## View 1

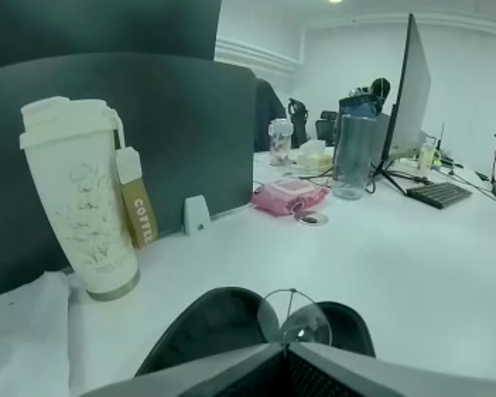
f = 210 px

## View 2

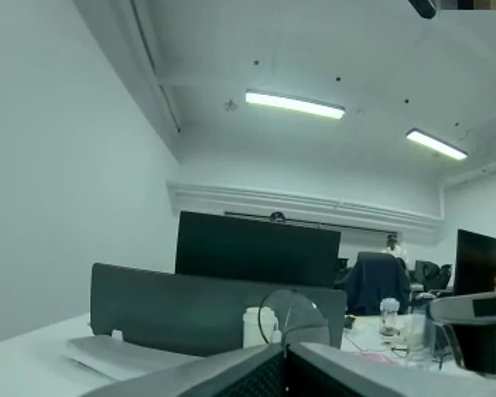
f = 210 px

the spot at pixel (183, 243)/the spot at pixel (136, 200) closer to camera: the spot at pixel (183, 243)
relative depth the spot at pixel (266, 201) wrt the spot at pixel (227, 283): 2.814 m
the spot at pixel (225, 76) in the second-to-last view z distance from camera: 0.309 m
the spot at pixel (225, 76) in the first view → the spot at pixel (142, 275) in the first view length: 0.298 m
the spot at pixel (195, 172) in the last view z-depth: 3.639 m
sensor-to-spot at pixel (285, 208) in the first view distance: 0.396 m
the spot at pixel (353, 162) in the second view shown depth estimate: 3.525 m
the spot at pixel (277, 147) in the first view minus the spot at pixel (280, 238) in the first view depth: 0.496 m
